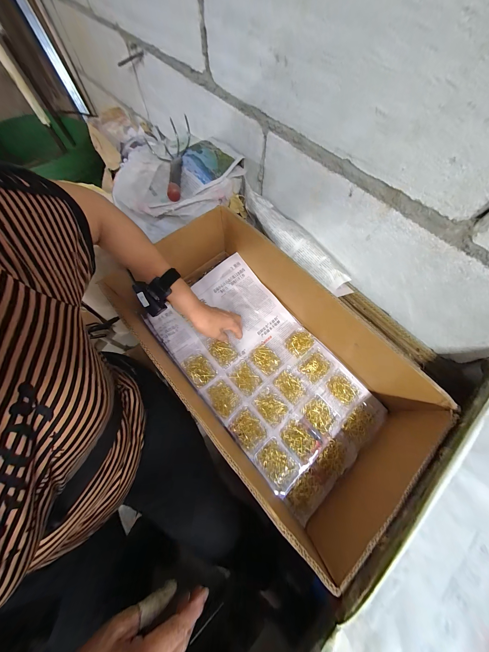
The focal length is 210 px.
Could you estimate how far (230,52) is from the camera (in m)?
0.41

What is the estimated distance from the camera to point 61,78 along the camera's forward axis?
103.6cm

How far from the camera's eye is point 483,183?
26.0 centimetres

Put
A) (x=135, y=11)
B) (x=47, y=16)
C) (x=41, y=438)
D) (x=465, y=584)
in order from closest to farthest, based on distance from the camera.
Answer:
1. (x=41, y=438)
2. (x=465, y=584)
3. (x=135, y=11)
4. (x=47, y=16)

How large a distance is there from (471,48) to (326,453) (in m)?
0.59

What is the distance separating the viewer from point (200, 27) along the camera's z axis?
418mm

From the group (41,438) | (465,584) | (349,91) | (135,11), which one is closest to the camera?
(41,438)

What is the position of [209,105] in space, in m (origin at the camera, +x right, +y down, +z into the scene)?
(-0.088, -0.551, 0.523)

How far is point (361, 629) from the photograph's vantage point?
0.23 meters

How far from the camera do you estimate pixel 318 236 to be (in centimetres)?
51.2

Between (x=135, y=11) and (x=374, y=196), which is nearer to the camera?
(x=374, y=196)

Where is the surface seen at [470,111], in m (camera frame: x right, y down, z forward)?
(0.255, -0.242, 0.236)

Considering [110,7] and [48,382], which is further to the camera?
[110,7]

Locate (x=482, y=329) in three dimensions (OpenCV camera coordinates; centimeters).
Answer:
(40.8, 0.7, 35.7)

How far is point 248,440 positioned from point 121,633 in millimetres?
265

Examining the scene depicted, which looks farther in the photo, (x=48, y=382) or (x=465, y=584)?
(x=465, y=584)

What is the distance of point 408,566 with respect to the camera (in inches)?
9.76

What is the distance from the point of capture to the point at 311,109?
362mm

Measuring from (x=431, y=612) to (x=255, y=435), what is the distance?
286 mm

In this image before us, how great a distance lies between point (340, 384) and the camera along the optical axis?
19.00 inches

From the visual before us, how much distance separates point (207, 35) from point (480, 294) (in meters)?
0.70

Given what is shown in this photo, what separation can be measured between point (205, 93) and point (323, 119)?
0.35 metres

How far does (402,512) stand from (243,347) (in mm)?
374
